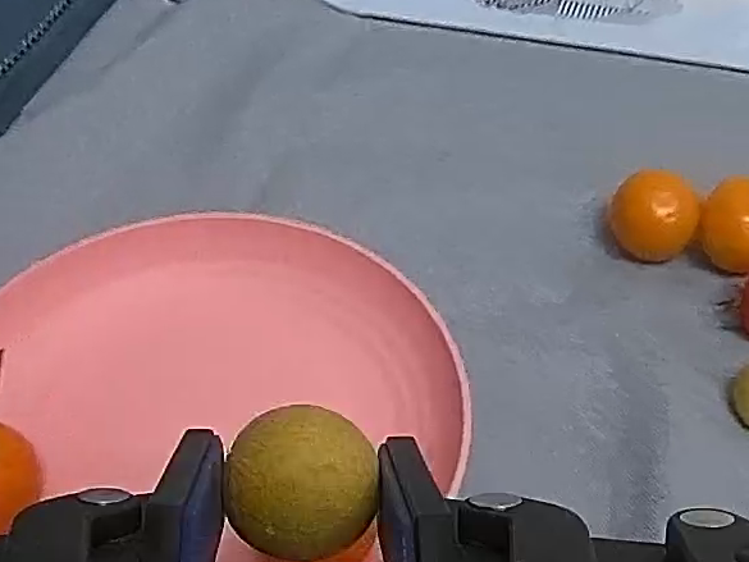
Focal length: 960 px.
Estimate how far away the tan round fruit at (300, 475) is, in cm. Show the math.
Physical span ≈ 2.2 cm
Opposite edges: (300, 405), (300, 561)
Span in pixels = 561 - 405 = 156 px
Distance = focal length · physical span / span in pixels = 960 · 2.2 / 156 = 13.5 cm
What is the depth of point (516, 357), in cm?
35.5
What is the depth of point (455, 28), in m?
0.522
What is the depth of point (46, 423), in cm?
34.3
